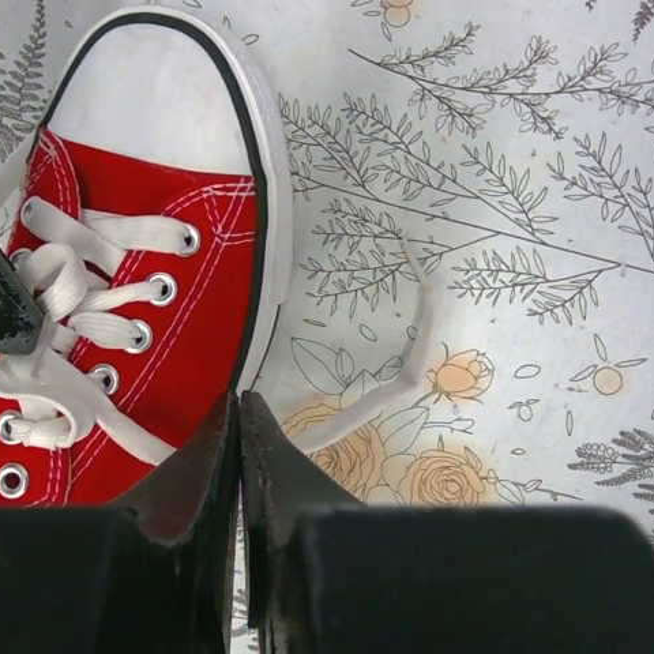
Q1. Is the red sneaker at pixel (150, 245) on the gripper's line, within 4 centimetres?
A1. Yes

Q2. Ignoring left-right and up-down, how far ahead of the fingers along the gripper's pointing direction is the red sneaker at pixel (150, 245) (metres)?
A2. 0.047 metres

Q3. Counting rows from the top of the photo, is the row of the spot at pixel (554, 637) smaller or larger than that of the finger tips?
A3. Larger

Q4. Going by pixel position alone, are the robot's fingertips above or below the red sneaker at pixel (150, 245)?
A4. Below

